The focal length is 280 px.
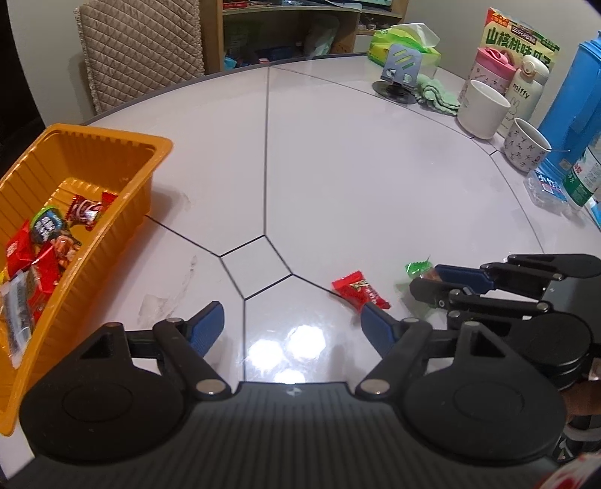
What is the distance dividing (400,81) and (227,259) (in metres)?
0.401

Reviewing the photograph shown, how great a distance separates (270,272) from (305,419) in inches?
7.07

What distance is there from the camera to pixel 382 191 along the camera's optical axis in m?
0.292

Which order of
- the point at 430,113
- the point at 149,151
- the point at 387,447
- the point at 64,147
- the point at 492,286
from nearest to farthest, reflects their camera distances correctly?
1. the point at 387,447
2. the point at 492,286
3. the point at 149,151
4. the point at 64,147
5. the point at 430,113

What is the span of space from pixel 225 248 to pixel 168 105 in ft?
0.921

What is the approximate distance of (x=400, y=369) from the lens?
6.6 centimetres

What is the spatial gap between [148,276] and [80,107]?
1220 millimetres

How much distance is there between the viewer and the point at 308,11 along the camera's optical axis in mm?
1012

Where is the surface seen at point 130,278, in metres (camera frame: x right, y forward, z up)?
(-0.141, 0.211, -0.036)

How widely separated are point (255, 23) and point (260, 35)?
6.8 centimetres

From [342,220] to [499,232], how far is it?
20.8cm

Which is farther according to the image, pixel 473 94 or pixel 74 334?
pixel 473 94

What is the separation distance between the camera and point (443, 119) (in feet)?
1.359

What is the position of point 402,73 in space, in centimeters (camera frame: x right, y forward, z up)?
(18.4, 38.9, 27.7)

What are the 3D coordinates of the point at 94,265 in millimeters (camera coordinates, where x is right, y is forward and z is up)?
(-150, 171, -21)

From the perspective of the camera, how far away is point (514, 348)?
8.9cm

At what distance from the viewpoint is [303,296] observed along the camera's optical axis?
21.8cm

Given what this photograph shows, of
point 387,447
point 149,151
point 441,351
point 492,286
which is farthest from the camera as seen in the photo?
point 149,151

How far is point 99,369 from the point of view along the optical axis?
0.057 meters

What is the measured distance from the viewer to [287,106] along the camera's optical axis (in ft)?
1.232

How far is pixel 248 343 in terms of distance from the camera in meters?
0.194

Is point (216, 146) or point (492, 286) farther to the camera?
point (216, 146)

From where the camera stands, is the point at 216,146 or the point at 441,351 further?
the point at 216,146
